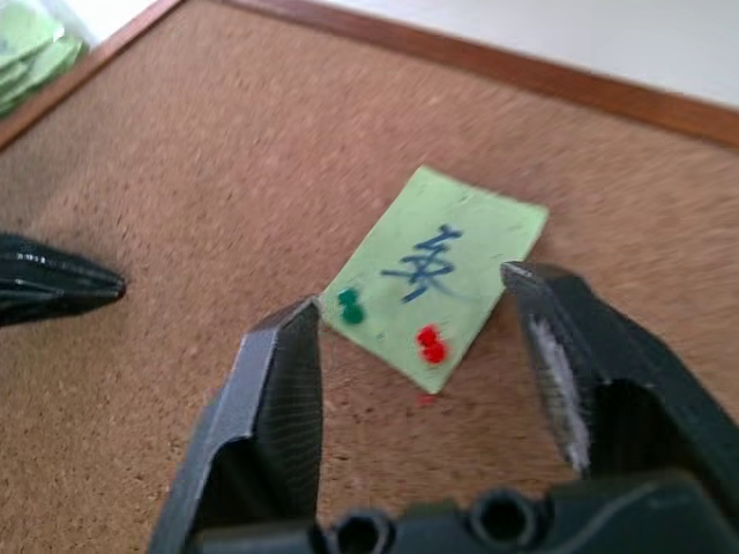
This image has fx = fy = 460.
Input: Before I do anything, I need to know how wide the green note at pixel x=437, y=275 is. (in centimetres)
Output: about 5.3 cm
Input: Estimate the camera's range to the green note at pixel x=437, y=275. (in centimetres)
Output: about 15.7 cm
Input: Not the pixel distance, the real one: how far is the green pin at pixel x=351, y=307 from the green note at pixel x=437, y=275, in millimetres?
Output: about 31 mm
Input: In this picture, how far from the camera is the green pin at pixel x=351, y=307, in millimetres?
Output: about 155 mm
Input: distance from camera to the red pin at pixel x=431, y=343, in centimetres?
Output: about 14.4 cm
